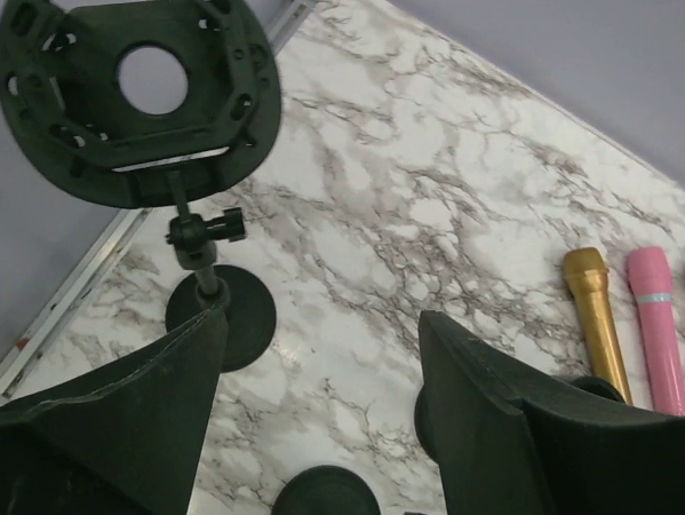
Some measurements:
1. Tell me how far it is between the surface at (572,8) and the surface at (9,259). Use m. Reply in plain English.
It comes to 0.641 meters.
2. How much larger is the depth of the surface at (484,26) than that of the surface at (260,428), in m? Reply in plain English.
It's 0.159 meters farther away.
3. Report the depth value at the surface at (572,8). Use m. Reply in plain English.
About 0.525 meters.
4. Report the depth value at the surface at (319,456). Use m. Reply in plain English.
It's 0.445 meters away.
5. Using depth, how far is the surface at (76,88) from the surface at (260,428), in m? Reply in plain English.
About 0.352 meters apart.
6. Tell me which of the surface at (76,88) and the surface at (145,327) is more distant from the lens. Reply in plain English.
The surface at (145,327), I'd say.
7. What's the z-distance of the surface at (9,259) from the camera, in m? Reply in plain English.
It's roughly 0.372 meters from the lens.
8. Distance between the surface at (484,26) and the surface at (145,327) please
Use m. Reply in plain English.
I get 0.562 meters.
